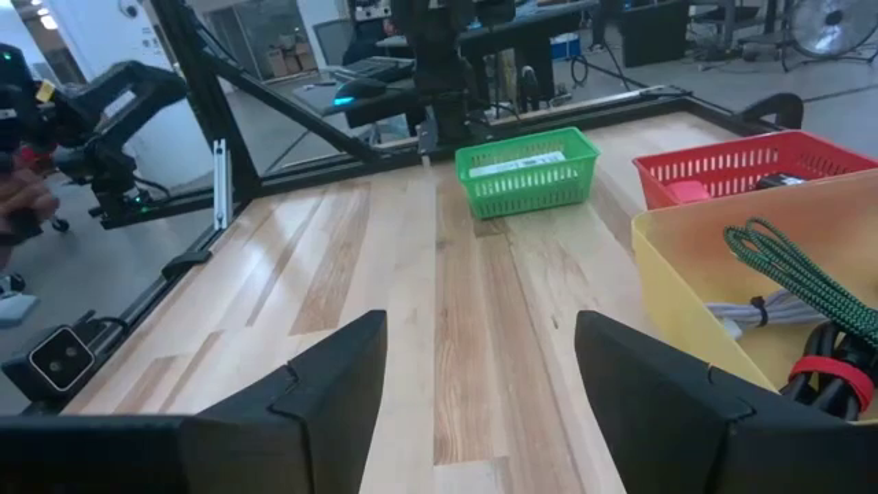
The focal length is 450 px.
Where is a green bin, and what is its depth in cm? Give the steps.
Position in the image: (523, 173)
Edge pixels: (463, 185), (594, 161)
Apparent size = √((594 − 463)² + (185 − 161)²) = 133 px
Real size ≈ 14.0 cm
Distance = focal length × real size ÷ apparent size = 450 × 14.0 ÷ 133 = 47.4 cm
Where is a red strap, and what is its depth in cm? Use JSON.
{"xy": [812, 364], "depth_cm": 22.8}
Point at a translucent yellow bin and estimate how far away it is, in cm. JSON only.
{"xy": [825, 212], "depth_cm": 31.6}
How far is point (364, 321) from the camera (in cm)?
9.7
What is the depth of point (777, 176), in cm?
38.9
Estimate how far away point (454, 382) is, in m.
0.307
